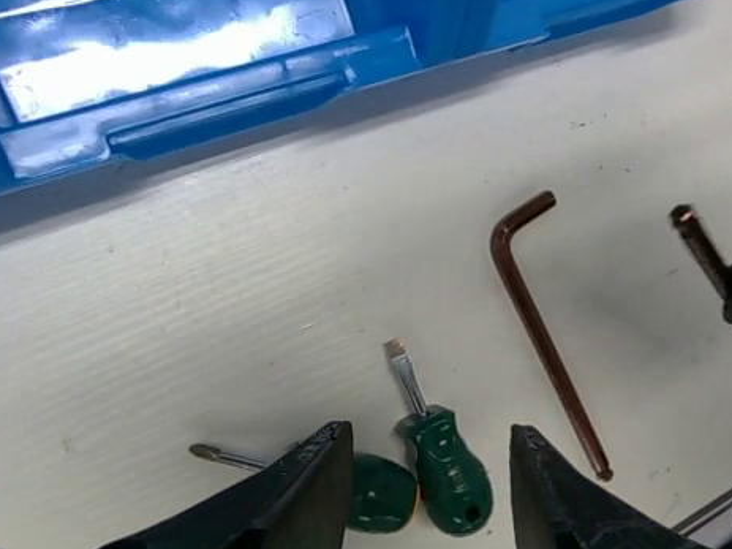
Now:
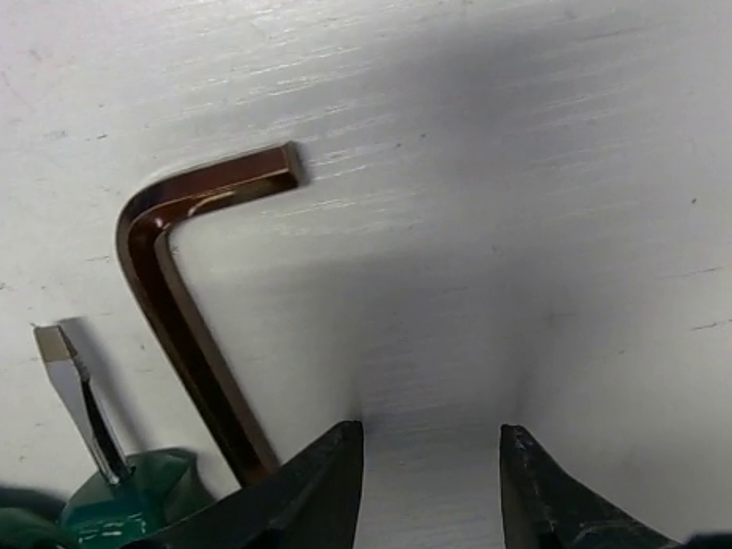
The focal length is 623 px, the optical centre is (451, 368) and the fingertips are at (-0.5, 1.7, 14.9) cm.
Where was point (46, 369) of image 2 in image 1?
[389, 363]
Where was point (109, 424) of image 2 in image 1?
[418, 388]
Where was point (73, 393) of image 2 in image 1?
[399, 375]
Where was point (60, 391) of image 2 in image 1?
[394, 374]
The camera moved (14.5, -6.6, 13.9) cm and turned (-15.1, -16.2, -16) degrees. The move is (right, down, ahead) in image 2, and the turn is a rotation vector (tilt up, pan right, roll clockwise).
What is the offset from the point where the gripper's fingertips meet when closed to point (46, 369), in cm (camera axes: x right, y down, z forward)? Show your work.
Match in image 1: (389, 363)
Lens distortion: small
With the camera's turn undone = (389, 363) rotated by (15.1, 16.2, 16) degrees = (594, 202)
Shift in x = 594 - 46 = 548 px
Pixels from centre = 594 - 451 = 143 px
Depth = (focal length × move right - pixels from centre × move ahead) / shift = (623 × 14.5 - 143 × 13.9) / 548 = (9033.5 - 1987.7) / 548 = 7045.8 / 548 = 12.9 cm
Right of the camera = (x - centre x) × depth / focal length = (46 - 451) × 12.9 / 623 = -8.4 cm
Down from the camera = (y - centre y) × depth / focal length = (369 - 368) × 12.9 / 623 = 0.0 cm
From the fingertips = (right, down, depth) - fingertips = (-8.4, 0.0, 12.9) - (-0.5, 1.7, 14.9) = (-7.9, -1.7, -2.0) cm
Would the fingertips close on that exact spot? no
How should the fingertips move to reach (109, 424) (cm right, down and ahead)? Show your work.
Match in image 1: (418, 388)
Lens distortion: small
With the camera's turn undone = (418, 388) rotated by (15.1, 16.2, 16) degrees = (616, 236)
Shift in x = 616 - 109 = 507 px
Pixels from centre = 616 - 451 = 165 px
Depth = (focal length × move right - pixels from centre × move ahead) / shift = (623 × 14.5 - 165 × 13.9) / 507 = (9033.5 - 2293.5) / 507 = 6740 / 507 = 13.3 cm
Right of the camera = (x - centre x) × depth / focal length = (109 - 451) × 13.3 / 623 = -7.3 cm
Down from the camera = (y - centre y) × depth / focal length = (424 - 368) × 13.3 / 623 = 1.2 cm
From the fingertips = (right, down, depth) - fingertips = (-7.3, 1.2, 13.3) - (-0.5, 1.7, 14.9) = (-6.8, -0.5, -1.6) cm
Would the fingertips close on that exact spot? no
